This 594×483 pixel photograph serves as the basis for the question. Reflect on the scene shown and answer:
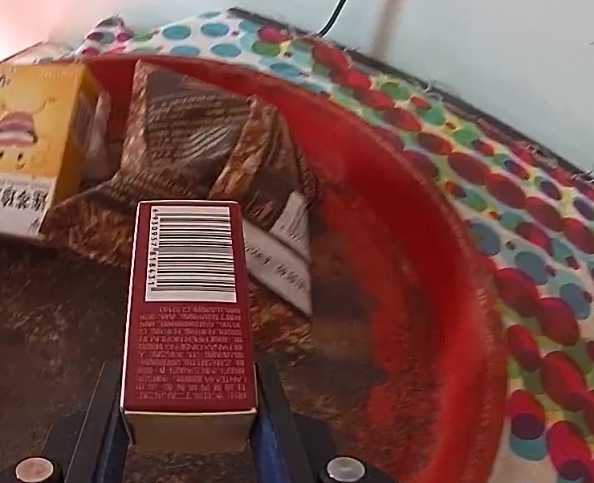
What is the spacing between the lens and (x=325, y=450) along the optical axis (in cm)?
8.6

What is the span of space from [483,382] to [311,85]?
0.26 metres

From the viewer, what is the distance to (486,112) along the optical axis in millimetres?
398

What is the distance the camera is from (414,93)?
380 mm

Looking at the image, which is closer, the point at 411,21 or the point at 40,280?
the point at 40,280

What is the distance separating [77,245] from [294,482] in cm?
12.9

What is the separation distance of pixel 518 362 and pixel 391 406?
0.251 feet

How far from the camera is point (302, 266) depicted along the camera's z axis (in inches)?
7.49

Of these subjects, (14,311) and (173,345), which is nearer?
(173,345)

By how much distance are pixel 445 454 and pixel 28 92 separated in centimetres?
23.5

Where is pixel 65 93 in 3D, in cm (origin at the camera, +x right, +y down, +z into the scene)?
(-10.3, -6.9, 20.0)

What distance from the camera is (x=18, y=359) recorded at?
0.17 m

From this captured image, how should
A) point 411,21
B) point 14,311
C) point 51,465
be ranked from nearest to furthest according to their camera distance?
point 51,465, point 14,311, point 411,21

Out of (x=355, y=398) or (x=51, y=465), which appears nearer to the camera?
(x=51, y=465)

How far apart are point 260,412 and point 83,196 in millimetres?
109

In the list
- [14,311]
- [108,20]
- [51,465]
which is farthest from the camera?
[108,20]

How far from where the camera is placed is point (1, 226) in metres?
0.18

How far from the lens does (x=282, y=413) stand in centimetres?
9.4

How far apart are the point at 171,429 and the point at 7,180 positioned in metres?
0.15

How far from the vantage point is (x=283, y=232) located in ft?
0.61

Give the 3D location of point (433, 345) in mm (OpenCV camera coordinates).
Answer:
(64, 46, 216)

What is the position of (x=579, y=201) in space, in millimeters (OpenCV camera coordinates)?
(216, -30, 329)

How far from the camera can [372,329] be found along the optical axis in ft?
0.72
